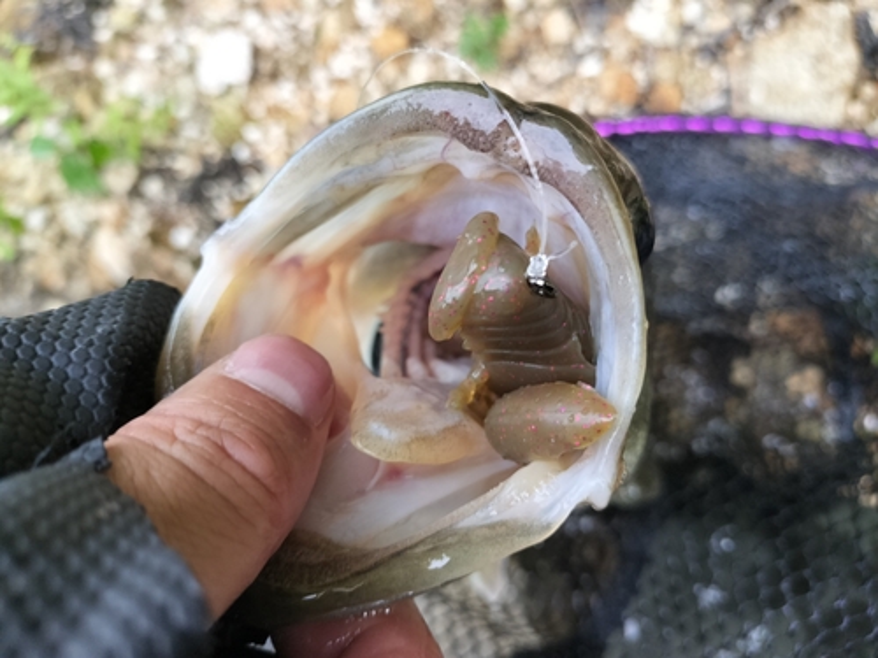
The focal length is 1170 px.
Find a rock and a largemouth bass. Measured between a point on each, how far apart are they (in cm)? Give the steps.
Rock: at (223, 62), depth ~ 35.3 cm
Largemouth bass: at (464, 383), depth ~ 18.1 cm
Difference across the image ~ 11.2 cm
Depth difference = 35.3 - 18.1 = 17.2 cm
Distance = sqrt(difference across the image**2 + depth difference**2) = sqrt(11.2**2 + 17.2**2) = 20.5 cm
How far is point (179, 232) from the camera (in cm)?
34.8
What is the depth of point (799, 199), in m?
0.279
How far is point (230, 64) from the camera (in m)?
0.352
